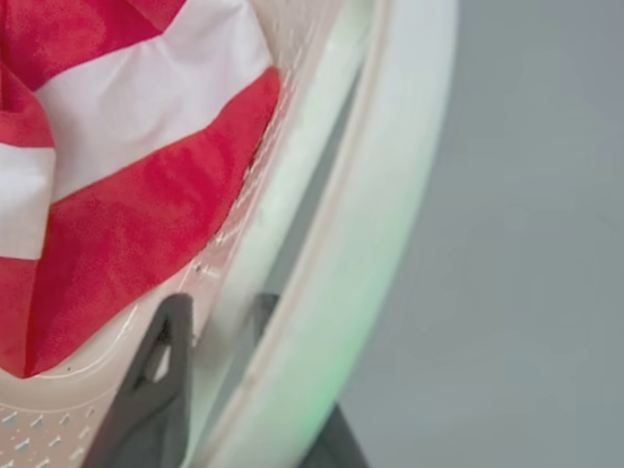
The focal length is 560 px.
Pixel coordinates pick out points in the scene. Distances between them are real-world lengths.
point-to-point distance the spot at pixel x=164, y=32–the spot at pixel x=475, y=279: 17.5 cm
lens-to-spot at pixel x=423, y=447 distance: 26.3 cm
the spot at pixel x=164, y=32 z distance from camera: 20.0 cm
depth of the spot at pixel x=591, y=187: 28.4 cm
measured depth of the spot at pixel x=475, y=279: 27.3 cm
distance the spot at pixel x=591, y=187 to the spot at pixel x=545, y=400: 10.2 cm
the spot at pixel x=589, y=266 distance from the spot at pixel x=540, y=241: 2.5 cm
